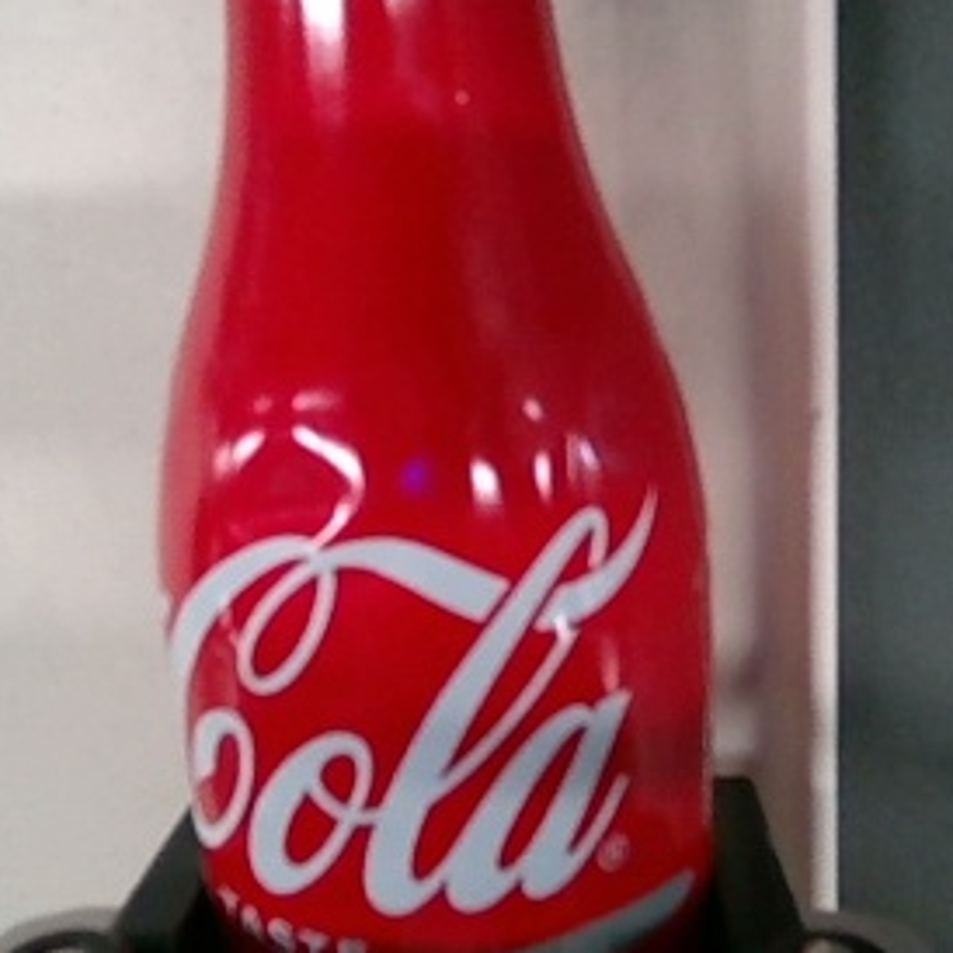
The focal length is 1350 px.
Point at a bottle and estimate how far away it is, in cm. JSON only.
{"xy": [436, 572], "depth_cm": 9.9}
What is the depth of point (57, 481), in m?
0.18
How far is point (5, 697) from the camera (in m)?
0.18
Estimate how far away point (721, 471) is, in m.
0.17
